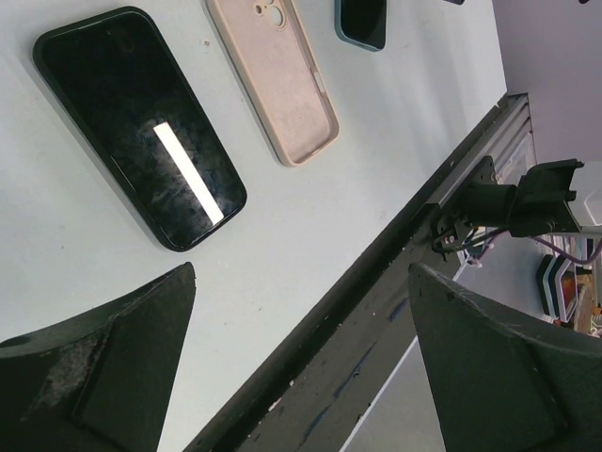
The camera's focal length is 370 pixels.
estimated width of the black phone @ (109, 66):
3.0 inches.
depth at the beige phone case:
11.8 inches.
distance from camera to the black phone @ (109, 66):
8.7 inches.
